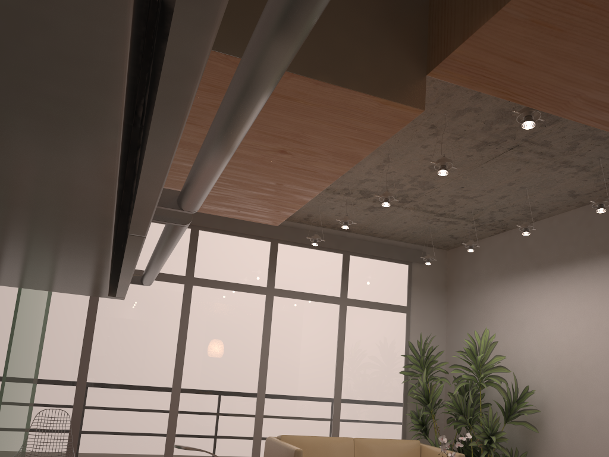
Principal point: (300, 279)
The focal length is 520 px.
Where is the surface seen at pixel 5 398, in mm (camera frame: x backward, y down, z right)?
(-2403, 547, -1354)

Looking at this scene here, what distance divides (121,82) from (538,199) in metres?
5.82

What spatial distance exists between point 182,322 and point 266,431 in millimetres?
1656

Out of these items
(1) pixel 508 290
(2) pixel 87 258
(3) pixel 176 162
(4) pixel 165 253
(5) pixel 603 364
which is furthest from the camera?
(1) pixel 508 290

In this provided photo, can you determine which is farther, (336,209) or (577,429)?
(336,209)

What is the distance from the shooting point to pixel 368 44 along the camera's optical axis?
7.56 ft

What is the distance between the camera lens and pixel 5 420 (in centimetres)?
251

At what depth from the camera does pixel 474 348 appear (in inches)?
222

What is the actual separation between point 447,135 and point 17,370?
11.3 ft

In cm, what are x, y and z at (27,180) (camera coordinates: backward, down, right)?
(-40, -8, -21)

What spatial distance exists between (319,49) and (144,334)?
453 centimetres

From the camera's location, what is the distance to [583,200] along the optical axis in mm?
5351

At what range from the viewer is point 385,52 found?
91.7 inches

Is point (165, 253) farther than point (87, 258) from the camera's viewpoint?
Yes

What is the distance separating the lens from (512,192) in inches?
208

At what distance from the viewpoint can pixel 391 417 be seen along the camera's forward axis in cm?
696

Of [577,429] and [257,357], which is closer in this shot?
[577,429]

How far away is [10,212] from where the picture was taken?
498 mm

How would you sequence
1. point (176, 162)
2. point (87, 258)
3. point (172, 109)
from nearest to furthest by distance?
point (172, 109) → point (87, 258) → point (176, 162)

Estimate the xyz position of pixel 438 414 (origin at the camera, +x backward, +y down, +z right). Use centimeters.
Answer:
(-722, 185, 189)

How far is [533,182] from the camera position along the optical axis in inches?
198

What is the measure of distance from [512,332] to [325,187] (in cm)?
388

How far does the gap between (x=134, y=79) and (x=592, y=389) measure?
567cm
